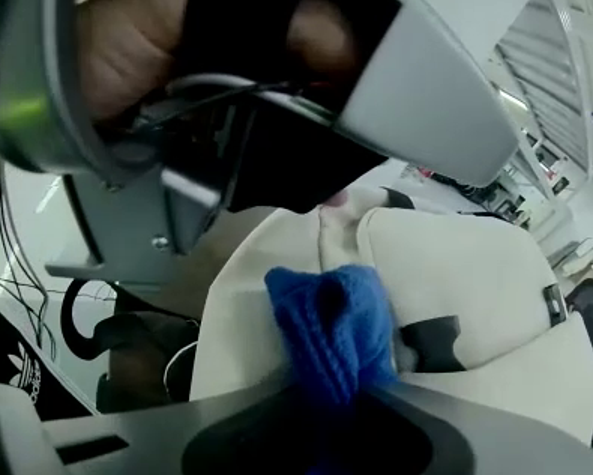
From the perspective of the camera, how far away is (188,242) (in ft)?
0.31

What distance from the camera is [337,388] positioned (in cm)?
5.9

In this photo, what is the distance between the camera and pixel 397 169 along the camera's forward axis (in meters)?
0.56

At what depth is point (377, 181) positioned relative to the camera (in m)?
0.58

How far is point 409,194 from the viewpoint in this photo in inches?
27.78

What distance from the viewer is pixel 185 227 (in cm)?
8.9

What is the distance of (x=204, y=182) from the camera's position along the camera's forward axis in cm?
8.4

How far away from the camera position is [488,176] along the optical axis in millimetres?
78

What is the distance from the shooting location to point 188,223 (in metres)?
0.09
